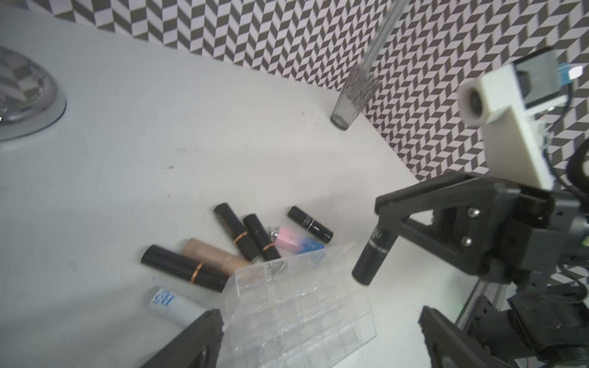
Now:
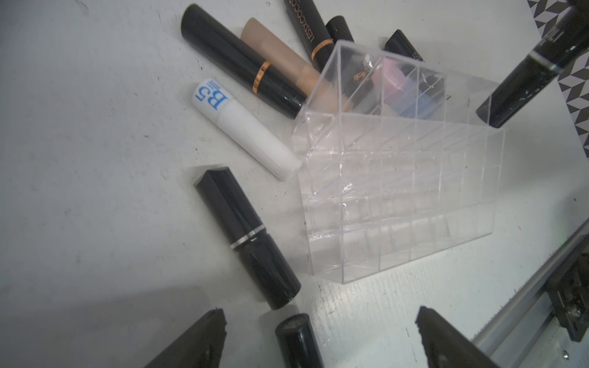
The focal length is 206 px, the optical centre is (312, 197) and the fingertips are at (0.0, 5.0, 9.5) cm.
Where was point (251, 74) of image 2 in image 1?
[189, 275]
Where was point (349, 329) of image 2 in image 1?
out of view
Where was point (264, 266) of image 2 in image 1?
out of view
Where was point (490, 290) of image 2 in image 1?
out of view
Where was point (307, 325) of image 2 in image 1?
out of view
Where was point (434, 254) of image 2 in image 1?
[345, 360]
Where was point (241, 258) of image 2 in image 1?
out of view
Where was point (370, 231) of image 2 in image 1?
[289, 360]
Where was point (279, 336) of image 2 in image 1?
out of view
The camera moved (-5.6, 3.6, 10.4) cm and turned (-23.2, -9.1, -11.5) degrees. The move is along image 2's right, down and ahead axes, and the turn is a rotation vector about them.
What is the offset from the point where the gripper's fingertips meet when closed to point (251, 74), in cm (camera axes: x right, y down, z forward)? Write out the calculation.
Same point in image 1: (189, 275)
Lens distortion: small, but non-square pixels can throw off triangulation
Depth by eye ≈ 13.7 cm
Right of the camera ≈ -4.1 cm
Down from the camera ≈ -7.7 cm
Offset = (right, down, depth) − fingertips = (-4.1, -7.7, 13.7) − (0.0, 5.0, 9.5) = (-4.1, -12.7, 4.2) cm
Between the fingers? no
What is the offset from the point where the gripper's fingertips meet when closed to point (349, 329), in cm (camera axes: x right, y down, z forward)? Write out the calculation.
Same point in image 1: out of view, so can't triangulate
Depth by eye ≈ 14.4 cm
Right of the camera ≈ 2.6 cm
Down from the camera ≈ 8.6 cm
Offset = (right, down, depth) − fingertips = (2.6, 8.6, 14.4) − (0.0, 5.0, 9.5) = (2.6, 3.6, 4.9) cm
Between the fingers? no
